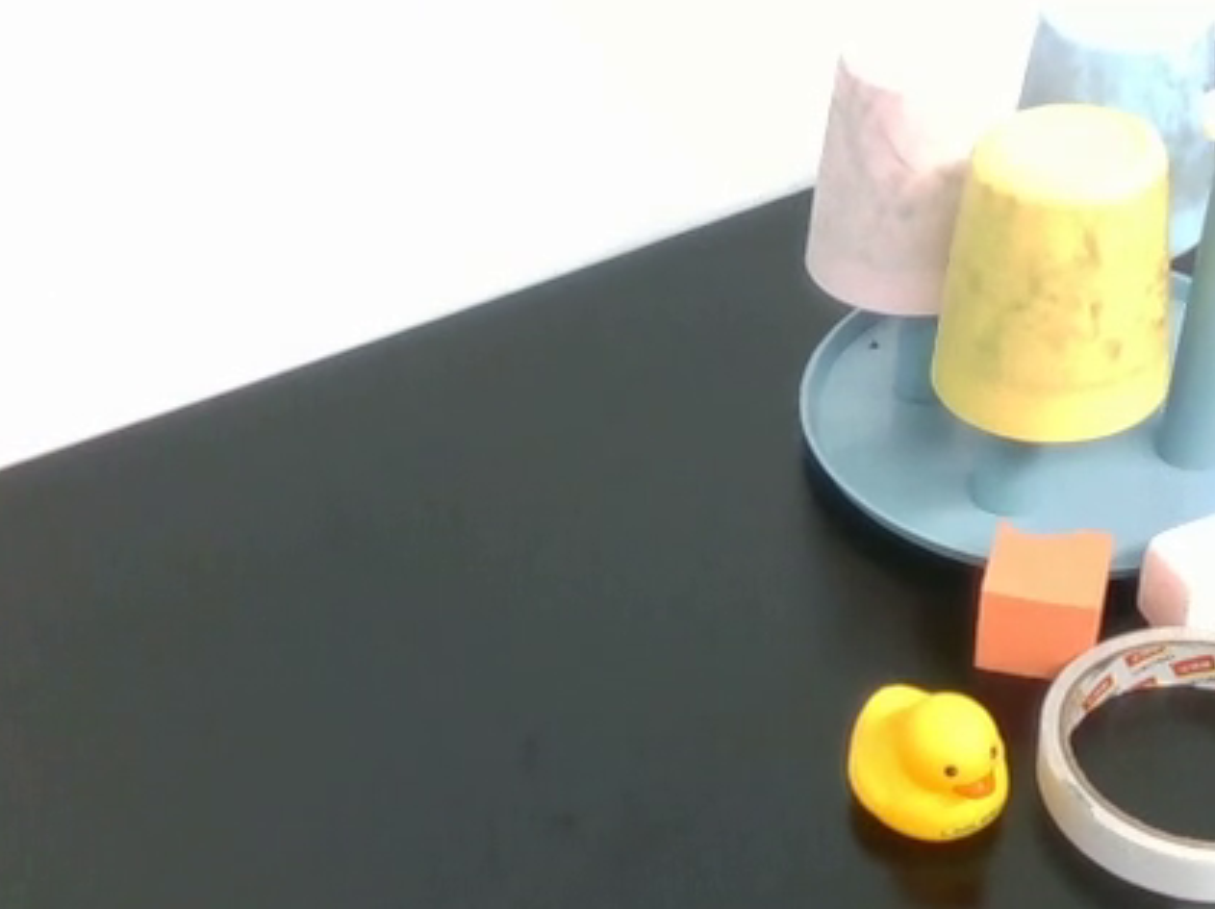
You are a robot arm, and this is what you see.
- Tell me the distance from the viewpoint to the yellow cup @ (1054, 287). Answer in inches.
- Close to 22.9 inches.
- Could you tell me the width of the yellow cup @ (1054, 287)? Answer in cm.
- roughly 7.2 centimeters
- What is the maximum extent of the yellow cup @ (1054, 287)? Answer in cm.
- It's about 11.1 centimeters long.
